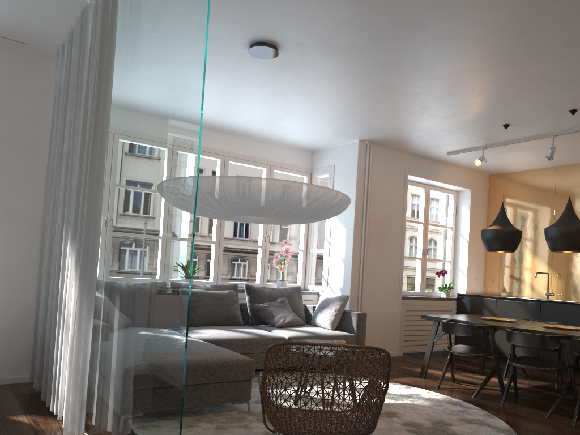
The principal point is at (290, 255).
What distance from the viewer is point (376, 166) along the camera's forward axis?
21.5 feet

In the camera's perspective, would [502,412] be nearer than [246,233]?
Yes

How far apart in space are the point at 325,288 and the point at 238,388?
324 cm

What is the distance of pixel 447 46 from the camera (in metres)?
3.68

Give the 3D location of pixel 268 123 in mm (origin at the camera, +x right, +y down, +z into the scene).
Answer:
(-257, -1551, 5912)

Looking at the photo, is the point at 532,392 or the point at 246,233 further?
the point at 246,233

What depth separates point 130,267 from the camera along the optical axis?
258 centimetres

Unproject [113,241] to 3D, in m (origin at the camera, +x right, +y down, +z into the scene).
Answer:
(-1.01, -0.08, 2.86)

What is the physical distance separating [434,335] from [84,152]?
3897mm

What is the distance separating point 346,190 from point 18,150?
12.5 feet

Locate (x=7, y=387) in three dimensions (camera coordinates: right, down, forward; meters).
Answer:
(-2.27, 1.06, 4.01)

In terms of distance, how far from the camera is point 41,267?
4.07m

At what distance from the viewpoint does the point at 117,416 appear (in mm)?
2590

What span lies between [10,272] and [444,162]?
5.75 meters

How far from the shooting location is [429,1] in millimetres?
3105

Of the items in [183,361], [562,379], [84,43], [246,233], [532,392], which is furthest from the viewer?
[246,233]

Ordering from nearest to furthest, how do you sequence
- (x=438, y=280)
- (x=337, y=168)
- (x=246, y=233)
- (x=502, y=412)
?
(x=502, y=412), (x=337, y=168), (x=438, y=280), (x=246, y=233)

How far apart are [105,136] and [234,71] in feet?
6.18

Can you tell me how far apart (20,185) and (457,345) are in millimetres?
4366

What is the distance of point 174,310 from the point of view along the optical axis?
6.83 feet

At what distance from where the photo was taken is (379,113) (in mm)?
5298

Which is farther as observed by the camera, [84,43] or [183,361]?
[84,43]

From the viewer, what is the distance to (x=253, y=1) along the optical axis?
3229 millimetres
